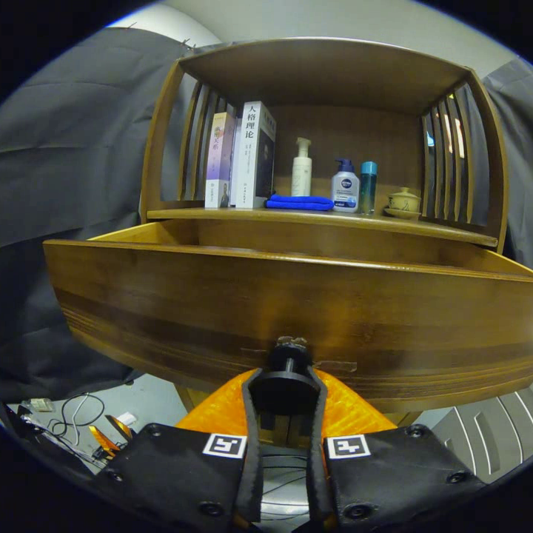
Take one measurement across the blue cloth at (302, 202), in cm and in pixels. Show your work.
Real size ≈ 13.0 cm
Endpoints: (267, 201), (333, 204)
Apparent size = √((333 − 267)² + (204 − 201)²) = 66 px
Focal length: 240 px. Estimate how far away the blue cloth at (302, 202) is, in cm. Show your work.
Distance = focal length × real size ÷ apparent size = 240 × 13.0 ÷ 66 = 47.3 cm
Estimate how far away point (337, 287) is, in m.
0.135
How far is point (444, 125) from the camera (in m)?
0.346
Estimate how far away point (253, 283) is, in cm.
14.1
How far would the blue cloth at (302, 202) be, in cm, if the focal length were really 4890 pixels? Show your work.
Distance = focal length × real size ÷ apparent size = 4890 × 13.0 ÷ 66 = 963.2 cm
